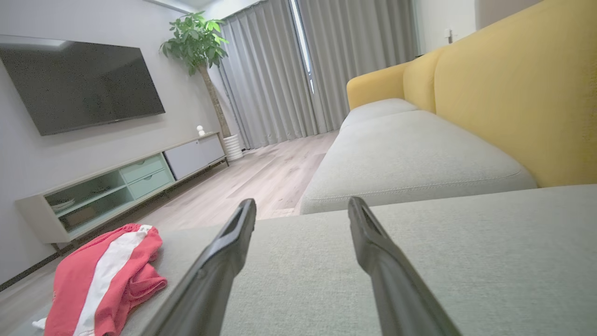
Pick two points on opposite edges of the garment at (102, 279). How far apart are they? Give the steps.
Real size: about 16.3 cm
Edge pixels: (54, 279), (165, 279)
Size in pixels = 165 - 54 = 111 px
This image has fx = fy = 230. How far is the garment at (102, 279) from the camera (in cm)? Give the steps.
Depth = focal length * real size / size in pixels = 230 * 16.3 / 111 = 33.8 cm
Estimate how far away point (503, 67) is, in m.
0.585
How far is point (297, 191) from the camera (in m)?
1.613
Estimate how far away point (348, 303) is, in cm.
23.6
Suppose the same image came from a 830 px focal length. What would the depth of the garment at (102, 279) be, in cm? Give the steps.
Depth = focal length * real size / size in pixels = 830 * 16.3 / 111 = 121.9 cm
